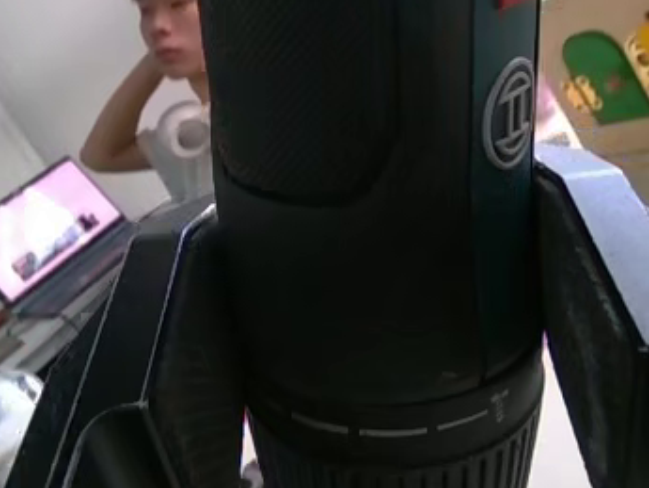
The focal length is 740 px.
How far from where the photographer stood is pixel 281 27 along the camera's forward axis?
0.203 ft

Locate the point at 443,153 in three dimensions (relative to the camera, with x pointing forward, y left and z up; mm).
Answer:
(66, -11, 8)

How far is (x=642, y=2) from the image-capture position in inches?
16.67

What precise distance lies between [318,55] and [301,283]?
0.078 ft

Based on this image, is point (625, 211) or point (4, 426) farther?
point (4, 426)

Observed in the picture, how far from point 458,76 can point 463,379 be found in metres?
0.033

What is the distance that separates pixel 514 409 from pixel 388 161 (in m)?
0.035

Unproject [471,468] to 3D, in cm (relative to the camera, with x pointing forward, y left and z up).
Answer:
(8.5, -1.6, -2.5)

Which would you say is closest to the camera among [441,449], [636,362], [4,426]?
[636,362]

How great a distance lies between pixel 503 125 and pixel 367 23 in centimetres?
1.7

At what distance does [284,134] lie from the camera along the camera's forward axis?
67mm

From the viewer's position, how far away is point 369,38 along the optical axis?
0.198 ft

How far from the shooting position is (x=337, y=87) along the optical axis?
6.3 cm

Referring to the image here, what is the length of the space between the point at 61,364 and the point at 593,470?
1.97 inches

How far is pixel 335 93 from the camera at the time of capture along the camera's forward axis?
63mm

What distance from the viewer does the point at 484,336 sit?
0.255 feet

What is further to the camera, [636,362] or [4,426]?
[4,426]

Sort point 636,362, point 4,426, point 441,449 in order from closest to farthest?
point 636,362 < point 441,449 < point 4,426

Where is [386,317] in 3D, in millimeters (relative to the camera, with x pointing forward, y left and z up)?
(75, -6, -7)

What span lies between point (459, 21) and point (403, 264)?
23 millimetres

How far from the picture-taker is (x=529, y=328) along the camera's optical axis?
82 millimetres

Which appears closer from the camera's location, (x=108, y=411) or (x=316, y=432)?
(x=108, y=411)

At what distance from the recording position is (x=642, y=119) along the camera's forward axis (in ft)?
1.578
